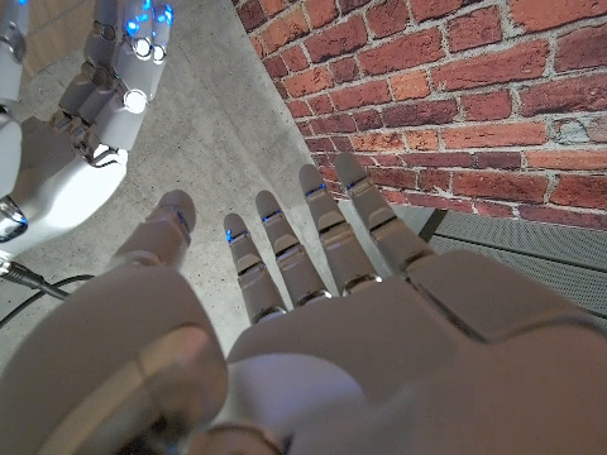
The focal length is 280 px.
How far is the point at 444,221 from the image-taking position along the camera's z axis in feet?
5.811

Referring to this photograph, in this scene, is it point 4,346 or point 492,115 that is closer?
point 492,115

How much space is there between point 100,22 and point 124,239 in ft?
2.279

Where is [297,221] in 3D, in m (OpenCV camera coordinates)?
(-0.027, -0.020, 1.149)

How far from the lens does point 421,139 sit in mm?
730

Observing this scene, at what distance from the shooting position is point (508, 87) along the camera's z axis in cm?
53.4

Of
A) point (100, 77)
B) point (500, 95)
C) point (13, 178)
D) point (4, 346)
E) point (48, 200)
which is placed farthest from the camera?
point (4, 346)

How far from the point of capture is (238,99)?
93.2 cm

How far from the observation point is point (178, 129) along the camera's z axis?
2.712 feet

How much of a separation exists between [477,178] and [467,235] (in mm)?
1041

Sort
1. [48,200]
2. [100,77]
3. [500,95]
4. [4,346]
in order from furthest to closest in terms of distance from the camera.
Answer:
[4,346] → [500,95] → [100,77] → [48,200]

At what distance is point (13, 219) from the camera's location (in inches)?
6.77

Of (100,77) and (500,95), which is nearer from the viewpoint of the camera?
(100,77)

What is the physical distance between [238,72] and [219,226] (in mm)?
470

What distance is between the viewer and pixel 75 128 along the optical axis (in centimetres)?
20.5

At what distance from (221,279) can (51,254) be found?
476mm

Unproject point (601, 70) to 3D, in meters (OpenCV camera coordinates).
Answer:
(0.435, -0.212, 0.448)

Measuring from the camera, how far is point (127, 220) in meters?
0.771

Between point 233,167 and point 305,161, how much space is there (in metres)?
0.320

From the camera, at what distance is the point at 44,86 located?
0.626m

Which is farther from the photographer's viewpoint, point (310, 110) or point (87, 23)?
point (310, 110)

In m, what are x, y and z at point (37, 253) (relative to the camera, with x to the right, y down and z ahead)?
(-0.675, 0.060, 0.669)

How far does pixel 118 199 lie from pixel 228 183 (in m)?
0.329
